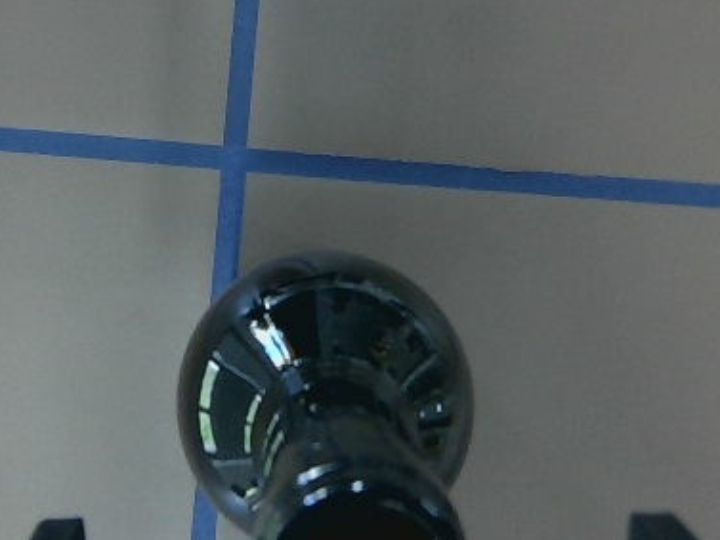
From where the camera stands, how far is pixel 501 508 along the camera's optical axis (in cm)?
37.7

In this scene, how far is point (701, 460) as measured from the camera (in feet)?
1.26

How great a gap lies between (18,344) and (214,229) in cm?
9.3

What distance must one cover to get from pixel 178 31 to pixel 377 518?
0.912 feet

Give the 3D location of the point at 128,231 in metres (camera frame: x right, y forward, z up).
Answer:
(-0.094, 0.354, 0.015)

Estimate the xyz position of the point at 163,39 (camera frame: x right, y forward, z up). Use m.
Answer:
(-0.080, 0.350, 0.094)

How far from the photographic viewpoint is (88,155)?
0.35 m

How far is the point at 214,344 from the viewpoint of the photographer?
0.21m

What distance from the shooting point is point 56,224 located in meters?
0.35

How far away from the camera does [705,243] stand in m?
0.38

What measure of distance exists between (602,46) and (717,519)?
202mm

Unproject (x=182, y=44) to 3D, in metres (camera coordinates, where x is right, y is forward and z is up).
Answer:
(-0.072, 0.351, 0.092)

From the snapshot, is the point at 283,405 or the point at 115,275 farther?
the point at 115,275

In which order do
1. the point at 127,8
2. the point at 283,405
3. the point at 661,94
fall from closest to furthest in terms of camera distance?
the point at 283,405, the point at 127,8, the point at 661,94

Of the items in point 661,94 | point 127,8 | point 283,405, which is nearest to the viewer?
point 283,405

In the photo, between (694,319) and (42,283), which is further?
(694,319)

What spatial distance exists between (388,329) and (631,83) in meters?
0.22

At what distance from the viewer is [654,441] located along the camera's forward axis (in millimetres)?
382

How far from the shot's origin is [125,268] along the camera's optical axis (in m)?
0.35

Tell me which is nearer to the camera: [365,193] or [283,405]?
[283,405]

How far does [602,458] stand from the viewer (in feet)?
1.25

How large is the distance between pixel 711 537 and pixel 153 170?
276mm

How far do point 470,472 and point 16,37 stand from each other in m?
0.26
